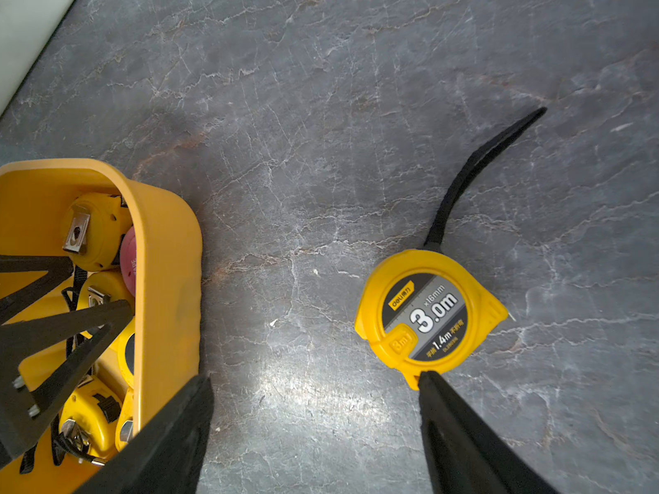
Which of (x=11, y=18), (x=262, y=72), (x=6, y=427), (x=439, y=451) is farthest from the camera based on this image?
(x=11, y=18)

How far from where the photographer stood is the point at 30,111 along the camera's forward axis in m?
0.258

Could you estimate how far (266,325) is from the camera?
0.199m

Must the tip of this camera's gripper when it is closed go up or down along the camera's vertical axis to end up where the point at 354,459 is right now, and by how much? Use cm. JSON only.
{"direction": "down", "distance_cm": 8.2}

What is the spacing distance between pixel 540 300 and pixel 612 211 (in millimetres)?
53

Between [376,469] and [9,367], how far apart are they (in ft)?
0.706

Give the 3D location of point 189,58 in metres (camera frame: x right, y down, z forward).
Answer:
(-0.112, -0.139, 0.208)

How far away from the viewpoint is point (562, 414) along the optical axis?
157 millimetres

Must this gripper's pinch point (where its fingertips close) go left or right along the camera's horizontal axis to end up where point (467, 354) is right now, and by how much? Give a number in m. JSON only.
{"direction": "right", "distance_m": 0.073}

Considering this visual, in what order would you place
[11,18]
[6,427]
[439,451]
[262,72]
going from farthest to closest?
[11,18]
[262,72]
[6,427]
[439,451]

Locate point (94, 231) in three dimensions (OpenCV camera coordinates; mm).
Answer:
(-181, -11, 201)

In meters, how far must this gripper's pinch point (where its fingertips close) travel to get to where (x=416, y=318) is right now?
0.068

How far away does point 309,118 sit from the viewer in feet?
0.609

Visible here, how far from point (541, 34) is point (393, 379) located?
199 mm

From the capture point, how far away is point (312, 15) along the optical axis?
0.182 metres

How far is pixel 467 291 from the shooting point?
140 mm

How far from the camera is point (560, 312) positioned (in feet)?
0.511

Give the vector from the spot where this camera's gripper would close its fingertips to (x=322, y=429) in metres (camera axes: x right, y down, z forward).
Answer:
(0.000, 0.067, 0.095)

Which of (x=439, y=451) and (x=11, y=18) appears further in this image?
(x=11, y=18)

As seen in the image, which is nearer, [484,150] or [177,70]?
[484,150]

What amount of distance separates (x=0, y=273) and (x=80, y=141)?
0.121 meters

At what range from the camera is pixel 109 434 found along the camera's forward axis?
21.4 cm

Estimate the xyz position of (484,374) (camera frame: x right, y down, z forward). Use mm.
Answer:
(87, 68, 166)

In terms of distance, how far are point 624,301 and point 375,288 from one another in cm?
12.4

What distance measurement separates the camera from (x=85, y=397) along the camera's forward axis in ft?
0.717

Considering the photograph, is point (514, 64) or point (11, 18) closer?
point (514, 64)

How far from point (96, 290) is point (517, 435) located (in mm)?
294
